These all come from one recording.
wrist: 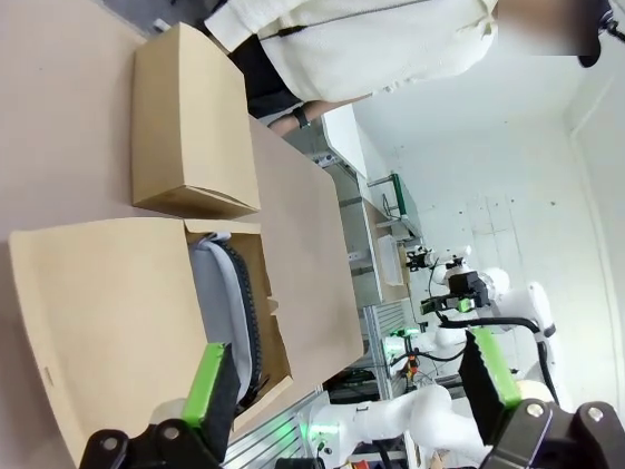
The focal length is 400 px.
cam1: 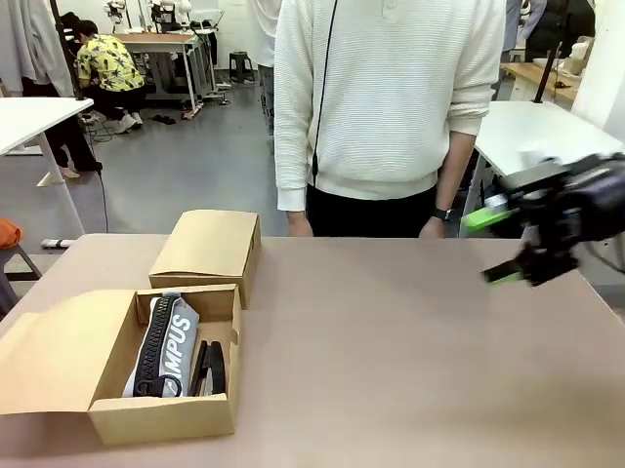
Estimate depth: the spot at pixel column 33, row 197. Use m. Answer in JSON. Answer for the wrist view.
{"result_m": 0.33}
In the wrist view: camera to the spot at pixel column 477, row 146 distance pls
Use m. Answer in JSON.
{"result_m": 3.24}
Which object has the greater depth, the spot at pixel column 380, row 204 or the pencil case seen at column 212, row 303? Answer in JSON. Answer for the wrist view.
{"result": "spot at pixel column 380, row 204"}
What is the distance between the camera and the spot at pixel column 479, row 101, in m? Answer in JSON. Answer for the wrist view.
{"result_m": 2.84}
